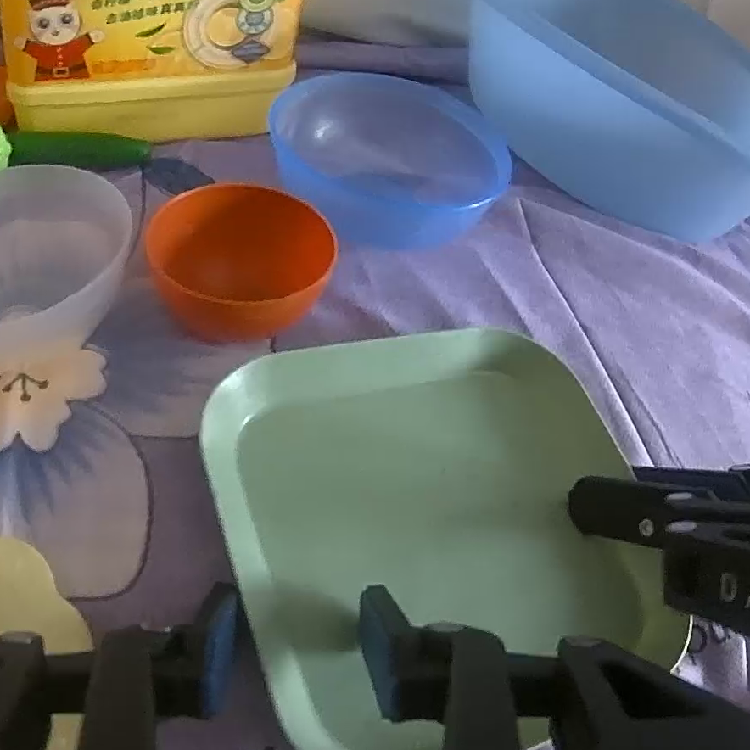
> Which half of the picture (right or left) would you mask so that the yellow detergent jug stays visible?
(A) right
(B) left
A
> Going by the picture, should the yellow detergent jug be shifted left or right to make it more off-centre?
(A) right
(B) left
B
